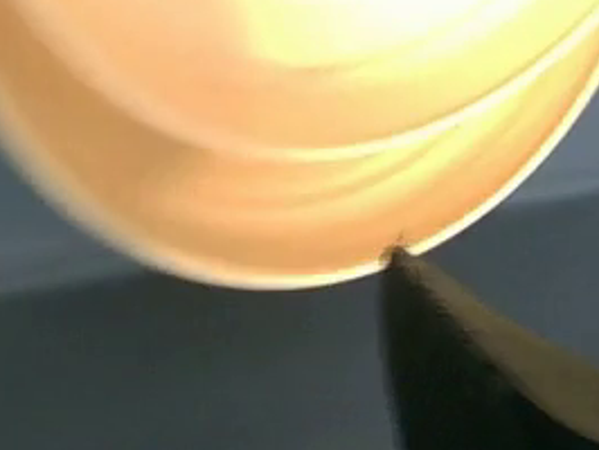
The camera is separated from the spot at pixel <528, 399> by 3.4 in.
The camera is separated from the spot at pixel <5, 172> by 10.0 in.
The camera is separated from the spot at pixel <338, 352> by 10.9 in.
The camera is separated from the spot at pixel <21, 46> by 6.7 in.
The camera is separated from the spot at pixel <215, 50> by 8.3 in.
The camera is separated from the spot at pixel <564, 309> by 12.5 in.
